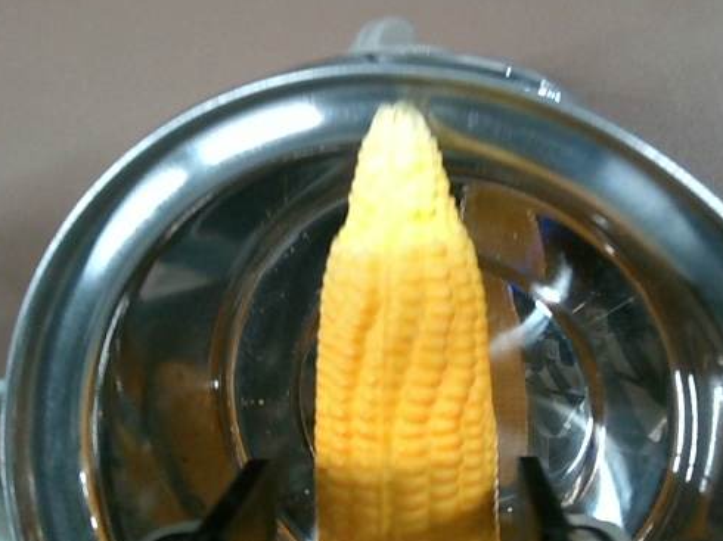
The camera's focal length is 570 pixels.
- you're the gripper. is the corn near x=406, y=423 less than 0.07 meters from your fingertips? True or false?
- True.
